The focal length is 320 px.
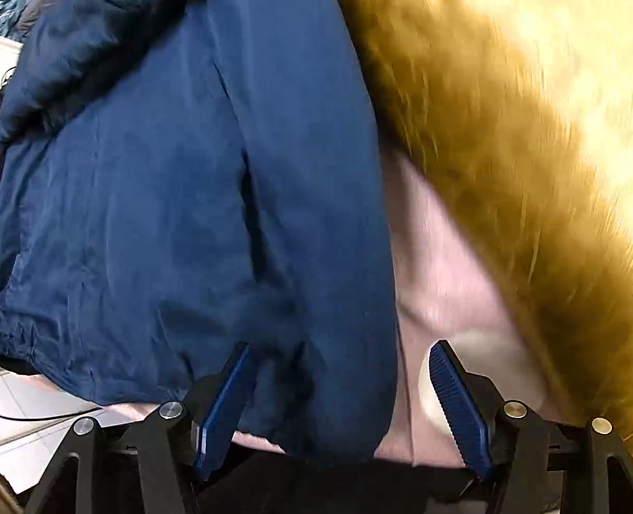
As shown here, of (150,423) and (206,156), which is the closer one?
(150,423)

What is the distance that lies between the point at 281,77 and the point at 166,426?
0.420 ft

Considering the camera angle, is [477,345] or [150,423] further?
[477,345]

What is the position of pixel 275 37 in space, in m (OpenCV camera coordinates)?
(-0.019, -0.094, 0.115)

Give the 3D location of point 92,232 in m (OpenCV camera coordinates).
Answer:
(-0.193, -0.022, 0.231)

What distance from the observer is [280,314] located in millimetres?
161

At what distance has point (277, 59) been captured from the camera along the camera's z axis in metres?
0.117

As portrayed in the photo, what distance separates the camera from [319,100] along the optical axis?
11.3 cm

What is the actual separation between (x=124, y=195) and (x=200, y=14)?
145 mm

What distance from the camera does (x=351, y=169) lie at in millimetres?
114

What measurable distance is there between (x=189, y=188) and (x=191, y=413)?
5.60 inches

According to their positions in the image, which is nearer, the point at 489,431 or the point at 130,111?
the point at 489,431

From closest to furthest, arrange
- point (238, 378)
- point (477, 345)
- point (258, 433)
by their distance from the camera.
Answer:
point (238, 378), point (477, 345), point (258, 433)

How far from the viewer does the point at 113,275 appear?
213 millimetres

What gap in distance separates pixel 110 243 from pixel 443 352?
0.778ft

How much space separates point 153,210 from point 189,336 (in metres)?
0.086

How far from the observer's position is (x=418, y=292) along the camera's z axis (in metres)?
0.140

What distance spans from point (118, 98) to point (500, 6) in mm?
295

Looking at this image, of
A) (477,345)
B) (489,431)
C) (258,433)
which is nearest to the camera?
(489,431)

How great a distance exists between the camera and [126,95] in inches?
8.86

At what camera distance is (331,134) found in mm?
114

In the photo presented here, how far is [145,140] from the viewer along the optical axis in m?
0.206

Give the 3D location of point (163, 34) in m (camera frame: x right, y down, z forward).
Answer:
(-0.135, -0.188, 0.206)
